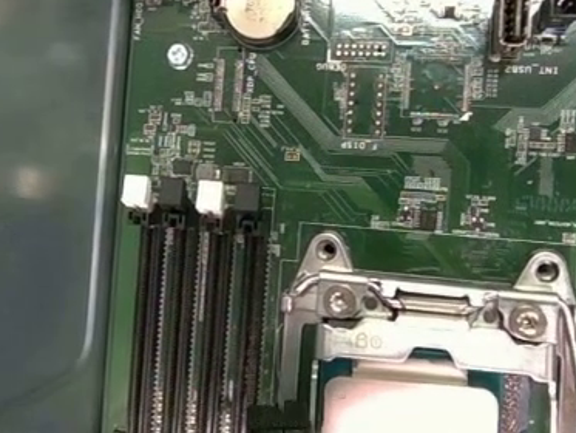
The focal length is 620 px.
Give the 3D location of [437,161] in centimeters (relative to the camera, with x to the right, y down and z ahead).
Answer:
(3.9, -1.5, 16.5)

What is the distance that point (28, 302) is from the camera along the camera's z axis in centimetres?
14.1

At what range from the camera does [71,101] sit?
0.503 ft

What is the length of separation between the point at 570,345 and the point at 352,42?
0.312 ft

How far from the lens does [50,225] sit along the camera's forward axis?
14.8 centimetres

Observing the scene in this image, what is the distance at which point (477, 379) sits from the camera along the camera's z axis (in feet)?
0.518

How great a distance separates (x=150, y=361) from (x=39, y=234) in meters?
0.053

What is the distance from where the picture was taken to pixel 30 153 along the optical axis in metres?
0.137

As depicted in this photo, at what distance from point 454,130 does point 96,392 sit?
0.410 feet

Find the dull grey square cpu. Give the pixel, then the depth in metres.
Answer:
[411,422], 0.159 metres

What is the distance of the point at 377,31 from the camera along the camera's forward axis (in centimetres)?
16.6

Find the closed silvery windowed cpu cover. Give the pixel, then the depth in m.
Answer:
(431, 319), 0.160 m

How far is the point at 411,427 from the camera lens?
0.522 ft

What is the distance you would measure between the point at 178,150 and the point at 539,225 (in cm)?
9.9

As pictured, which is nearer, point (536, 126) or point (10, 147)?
point (10, 147)

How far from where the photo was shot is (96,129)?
16.8 centimetres

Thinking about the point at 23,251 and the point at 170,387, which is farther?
the point at 170,387

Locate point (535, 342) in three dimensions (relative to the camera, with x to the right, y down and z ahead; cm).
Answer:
(6.0, 3.1, 15.6)
